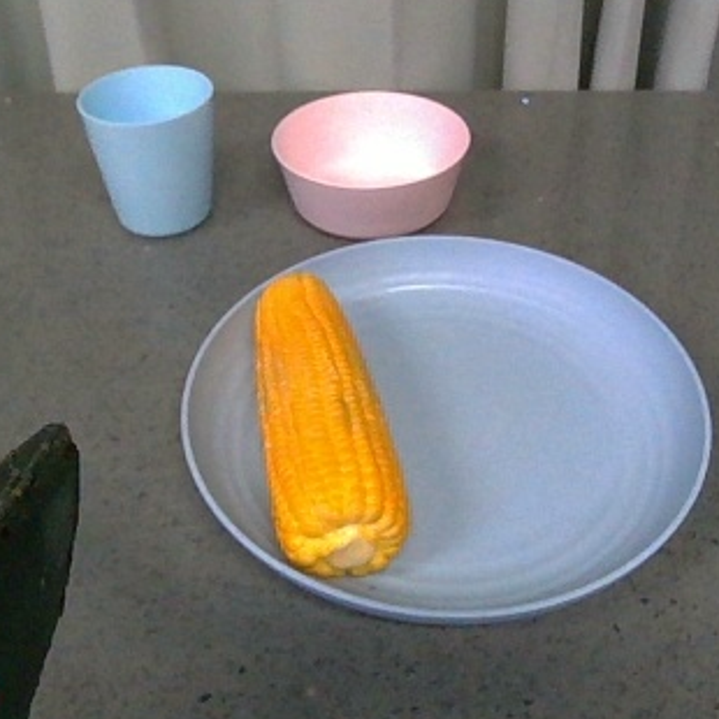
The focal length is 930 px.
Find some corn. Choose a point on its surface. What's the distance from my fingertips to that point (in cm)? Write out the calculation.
Where the fingertips would meet: pixel (453, 445), depth: about 10.0 cm
Corn: pixel (342, 518), depth: about 32.8 cm
Ahead = object depth - fingertip depth = 32.8 - 10.0 = 22.8 cm
Right of the fingertips: about -2.2 cm
Down from the fingertips: about 7.7 cm
Distance = sqrt(ahead^2 + right^2 + down^2) = sqrt(22.8^2 + (-2.2)^2 + 7.7^2) = 24.2 cm
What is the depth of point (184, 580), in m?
0.35
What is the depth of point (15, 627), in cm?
8.4
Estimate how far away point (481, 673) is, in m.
0.32
